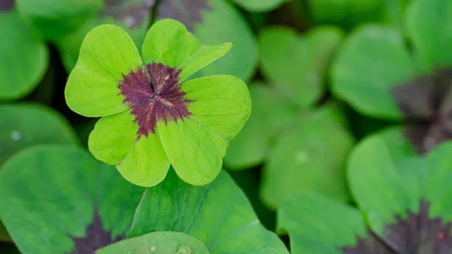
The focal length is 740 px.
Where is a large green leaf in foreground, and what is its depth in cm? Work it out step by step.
Position in the image: (205, 216)
Opposite edges: (142, 199), (283, 244)
Size in pixels = √((283 − 142)² + (244 − 199)²) = 148 px
Real size ≈ 4.1 cm
Distance from the camera = focal length × real size / size in pixels = 740 × 4.1 / 148 = 20.5 cm
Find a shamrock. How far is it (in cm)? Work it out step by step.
Position in the image: (156, 103)
Opposite edges: (79, 56), (225, 146)
Size in pixels = √((225 − 79)² + (146 − 56)²) = 172 px
Real size ≈ 4.6 cm
Distance from the camera = focal length × real size / size in pixels = 740 × 4.6 / 172 = 19.8 cm
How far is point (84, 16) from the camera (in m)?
0.26
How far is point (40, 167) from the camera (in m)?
0.23
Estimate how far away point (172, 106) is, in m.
0.20
